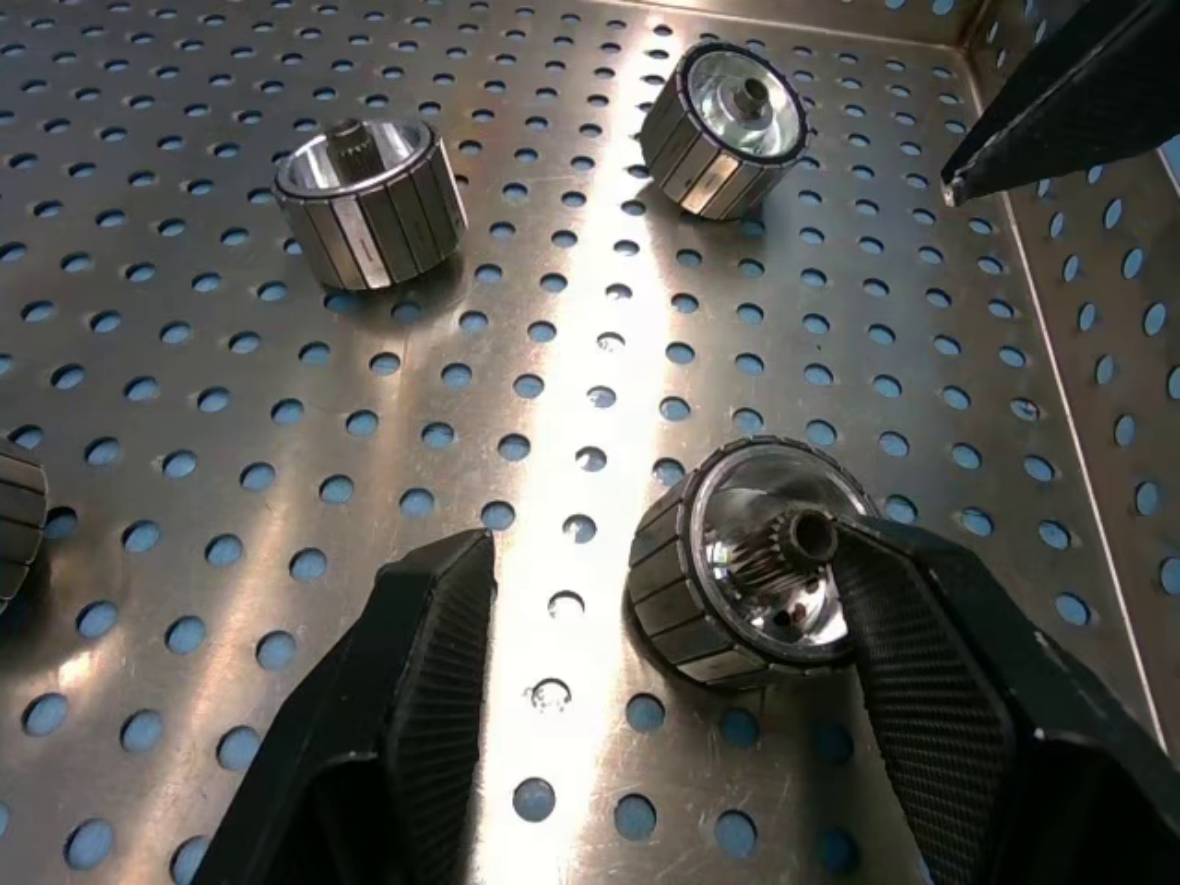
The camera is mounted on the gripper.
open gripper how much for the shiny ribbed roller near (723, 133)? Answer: 3.5 cm.
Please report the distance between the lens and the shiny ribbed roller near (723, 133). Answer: 16.9 cm.
